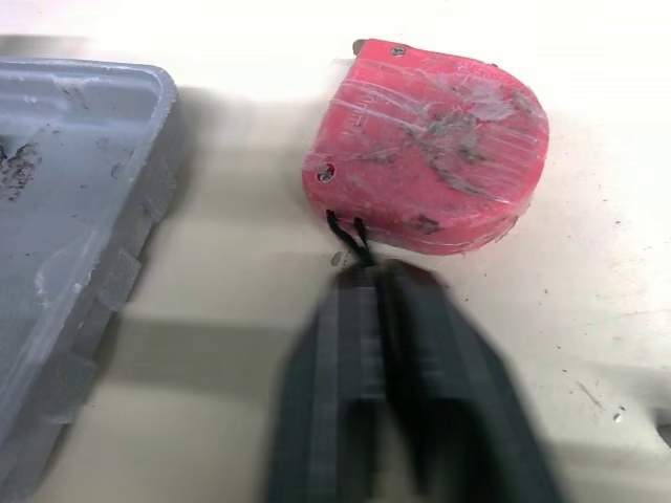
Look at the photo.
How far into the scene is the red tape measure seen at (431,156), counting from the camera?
0.098 m.
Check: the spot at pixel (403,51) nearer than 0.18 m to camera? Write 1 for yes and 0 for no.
1
